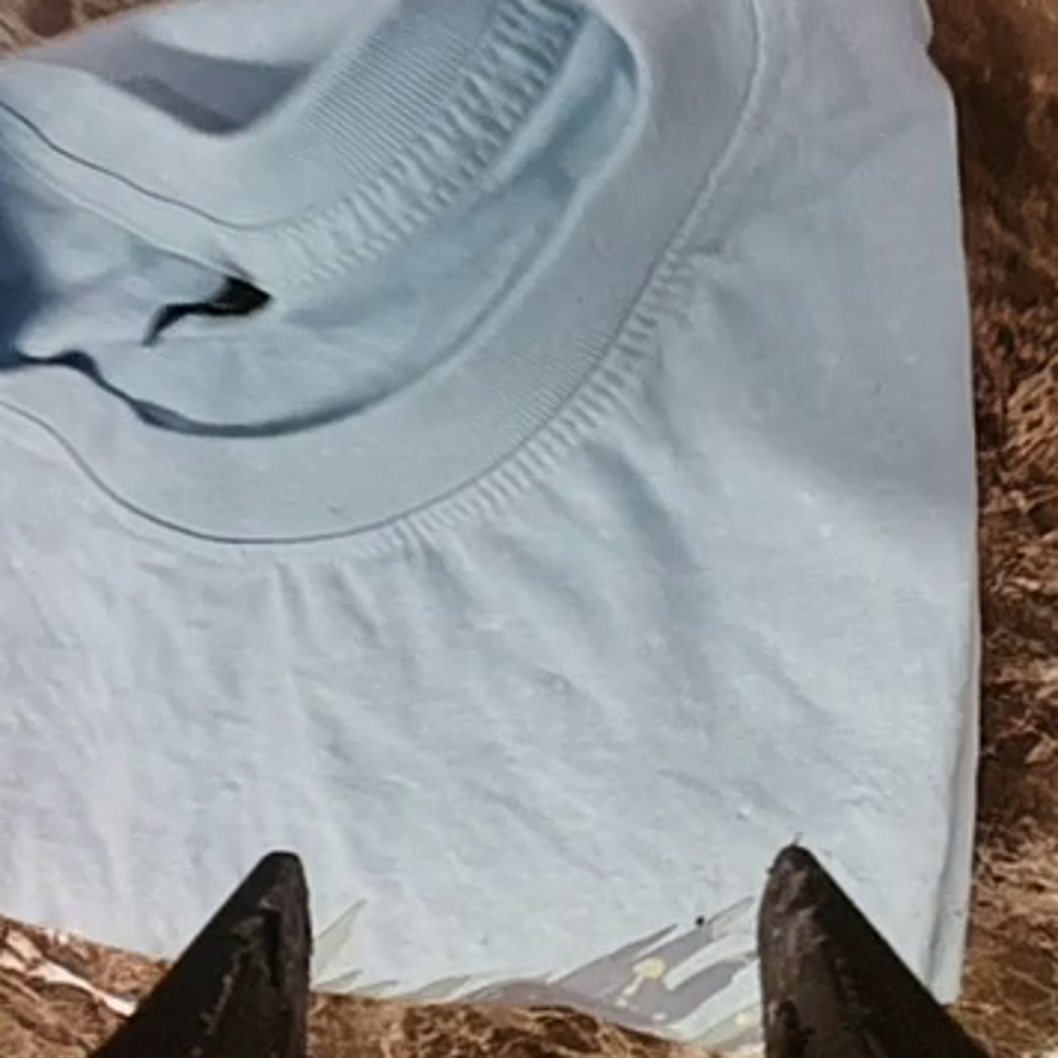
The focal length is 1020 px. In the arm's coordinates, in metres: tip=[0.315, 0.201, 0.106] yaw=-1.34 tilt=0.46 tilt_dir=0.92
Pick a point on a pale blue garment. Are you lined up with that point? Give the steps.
Pale blue garment: at (515, 575)
Spot straight below the gripper: (654, 682)
Gap right in the picture ≈ -0.023 m
Gap up in the picture ≈ 0.016 m
Picture right, in the arm's axes = (cos(yaw), sin(yaw)) = (cos(-1.34), sin(-1.34)) = (0.229, -0.973)
Picture up, in the arm's axes = (-sin(yaw), cos(yaw)) = (0.973, 0.229)
Move = gap right × picture right + gap up × picture up = -0.023 × (0.229, -0.973) + 0.016 × (0.973, 0.229) = (0.010, 0.026) m
New position = tip + move = (0.315, 0.201) + (0.010, 0.026) = (0.325, 0.227) m
Length of the move = √(0.010² + 0.026²) = 0.028 m
Lined up (within 0.02 m)? 0.028 ≥ 0.02, so no
